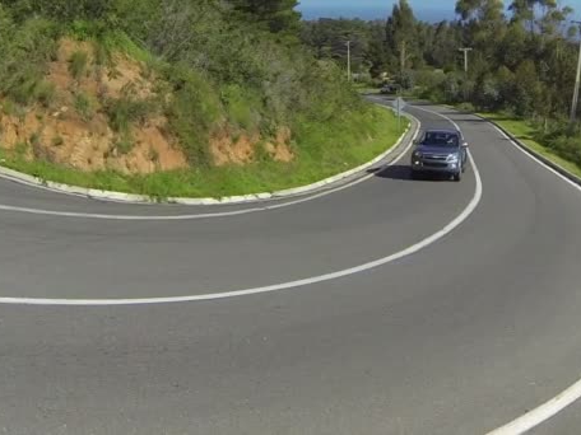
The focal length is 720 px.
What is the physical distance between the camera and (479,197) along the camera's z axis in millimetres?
19395

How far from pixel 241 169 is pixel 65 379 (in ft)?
47.4

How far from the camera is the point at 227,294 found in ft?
27.7

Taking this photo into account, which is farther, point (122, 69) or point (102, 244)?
point (122, 69)

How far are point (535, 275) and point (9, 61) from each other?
1277cm

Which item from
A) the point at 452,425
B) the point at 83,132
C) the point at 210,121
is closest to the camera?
the point at 452,425

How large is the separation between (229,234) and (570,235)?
21.8 ft

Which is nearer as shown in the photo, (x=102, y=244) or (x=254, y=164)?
(x=102, y=244)

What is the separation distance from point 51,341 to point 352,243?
21.0ft

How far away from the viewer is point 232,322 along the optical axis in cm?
741

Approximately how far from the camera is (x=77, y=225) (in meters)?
11.7

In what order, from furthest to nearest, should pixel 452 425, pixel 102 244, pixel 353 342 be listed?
pixel 102 244
pixel 353 342
pixel 452 425

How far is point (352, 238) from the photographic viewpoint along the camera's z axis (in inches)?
495

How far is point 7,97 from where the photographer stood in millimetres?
16658

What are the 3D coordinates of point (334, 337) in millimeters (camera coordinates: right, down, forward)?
(435, 1189, 7139)

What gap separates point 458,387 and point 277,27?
4560 centimetres

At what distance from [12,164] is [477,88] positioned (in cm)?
6702

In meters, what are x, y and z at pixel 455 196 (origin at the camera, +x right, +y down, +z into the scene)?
(4.49, -0.57, 19.57)

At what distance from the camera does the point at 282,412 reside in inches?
214

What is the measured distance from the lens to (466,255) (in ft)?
38.0

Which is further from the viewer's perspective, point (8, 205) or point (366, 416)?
point (8, 205)

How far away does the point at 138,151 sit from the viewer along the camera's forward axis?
57.8ft

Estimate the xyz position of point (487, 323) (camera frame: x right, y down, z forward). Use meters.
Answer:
(2.16, 1.17, 7.90)
